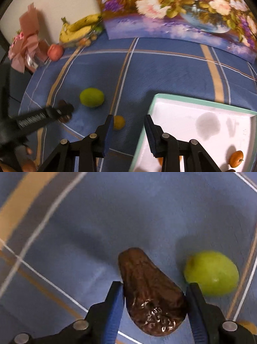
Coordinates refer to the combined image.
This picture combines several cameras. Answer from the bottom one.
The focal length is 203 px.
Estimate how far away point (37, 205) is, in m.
0.16
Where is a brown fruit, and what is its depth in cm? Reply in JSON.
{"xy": [149, 291], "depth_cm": 10.8}
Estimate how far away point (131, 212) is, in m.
0.18
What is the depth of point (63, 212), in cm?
16.2
